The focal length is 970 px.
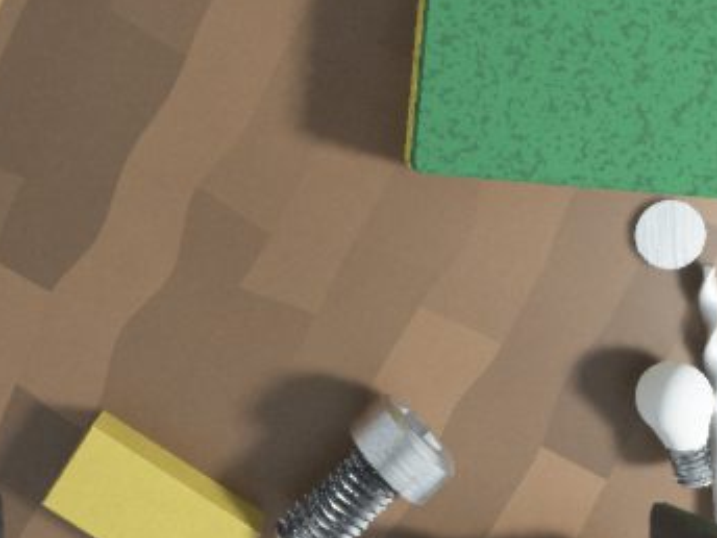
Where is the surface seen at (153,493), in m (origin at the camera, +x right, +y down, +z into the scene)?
(-0.061, 0.066, 0.294)

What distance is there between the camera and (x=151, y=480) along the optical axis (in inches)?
11.55

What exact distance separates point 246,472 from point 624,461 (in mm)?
117

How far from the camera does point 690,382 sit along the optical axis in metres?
0.29

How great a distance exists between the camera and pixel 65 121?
29.1 cm

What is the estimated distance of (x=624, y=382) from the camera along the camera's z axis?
1.013 feet

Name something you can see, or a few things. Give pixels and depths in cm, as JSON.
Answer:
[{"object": "coin", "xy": [670, 234], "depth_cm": 29.9}, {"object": "bolt", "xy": [365, 482], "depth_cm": 28.8}, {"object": "block", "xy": [155, 509], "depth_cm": 29.5}, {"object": "sponge", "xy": [615, 61], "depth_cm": 26.6}]

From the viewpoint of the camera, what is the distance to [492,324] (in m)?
0.30

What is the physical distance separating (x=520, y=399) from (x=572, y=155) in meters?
0.08

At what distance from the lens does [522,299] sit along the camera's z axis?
304mm

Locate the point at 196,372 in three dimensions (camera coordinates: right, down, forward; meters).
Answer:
(-0.050, 0.032, 0.305)

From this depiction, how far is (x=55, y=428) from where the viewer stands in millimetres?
306

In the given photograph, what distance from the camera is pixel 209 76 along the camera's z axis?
290 millimetres
